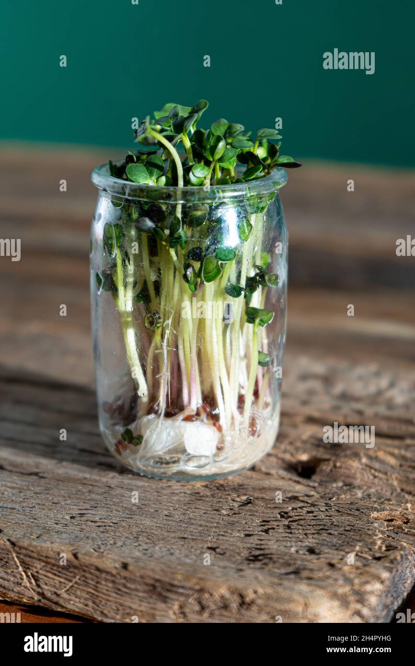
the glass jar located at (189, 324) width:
5.9 cm
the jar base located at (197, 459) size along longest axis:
4.9 cm
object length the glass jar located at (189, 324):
8.9 cm
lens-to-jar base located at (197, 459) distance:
32.5 cm
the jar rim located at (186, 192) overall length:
5.4 cm
